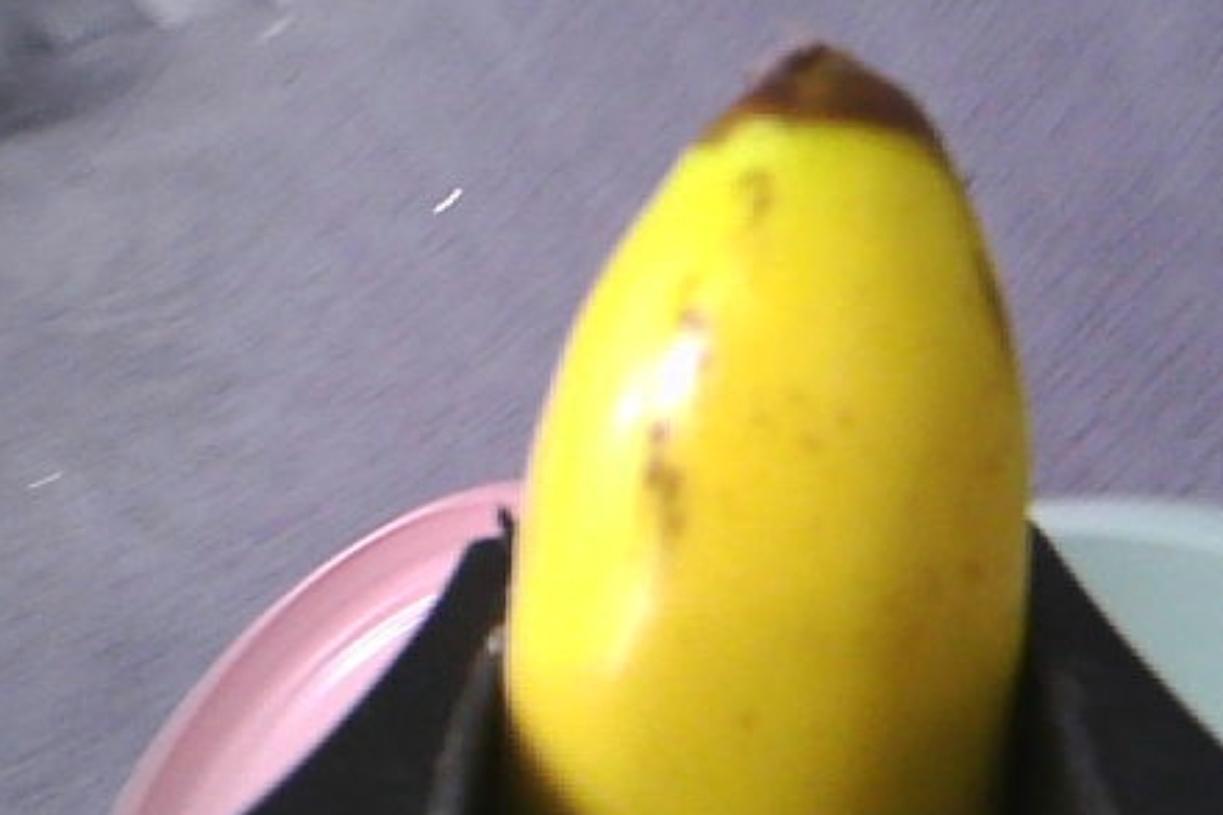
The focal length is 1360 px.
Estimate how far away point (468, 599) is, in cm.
9.5
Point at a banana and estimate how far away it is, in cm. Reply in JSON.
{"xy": [771, 596], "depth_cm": 7.5}
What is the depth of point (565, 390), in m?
0.09
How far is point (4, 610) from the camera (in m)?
0.58
